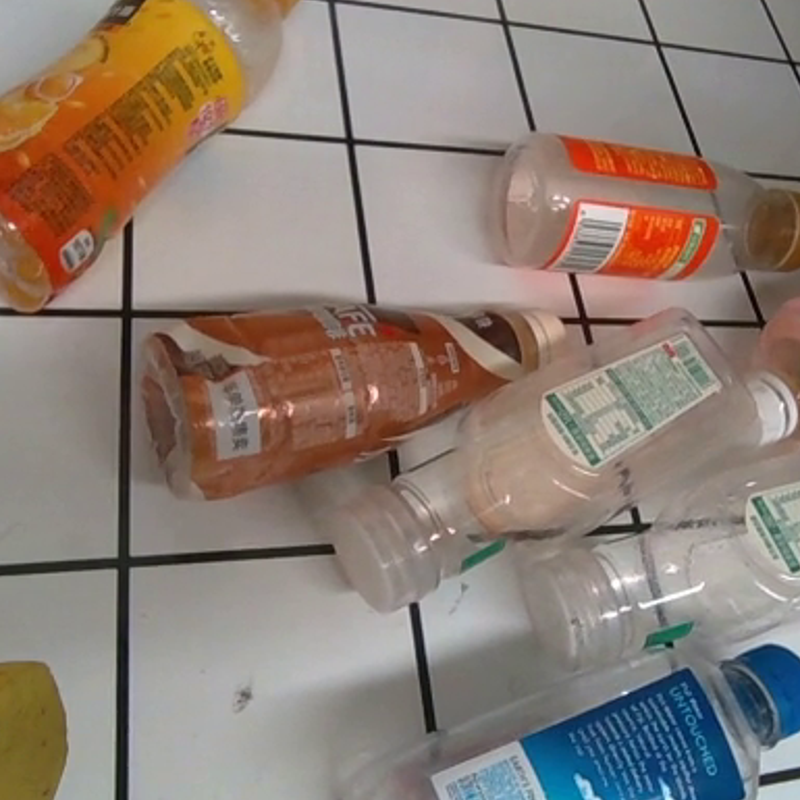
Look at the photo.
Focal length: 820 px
**Question:** In the camera image, with column numbers increasing rightward, does the blue-labelled bottle near 607,786 have a larger or smaller column number than the gripper?
**Answer:** larger

**Question:** Sorting detections by x descending, would the blue-labelled bottle near 607,786 come after or before an object sitting exactly at the image centre?
**Answer:** before

